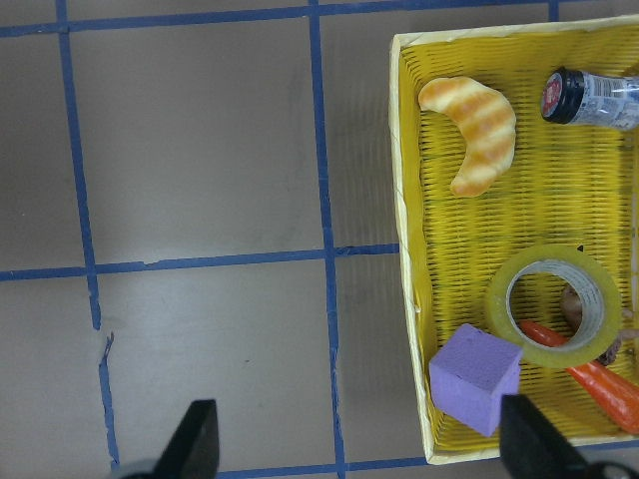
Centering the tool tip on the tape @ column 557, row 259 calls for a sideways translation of 20.1 cm right.
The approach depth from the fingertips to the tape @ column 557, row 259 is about 26.7 cm.
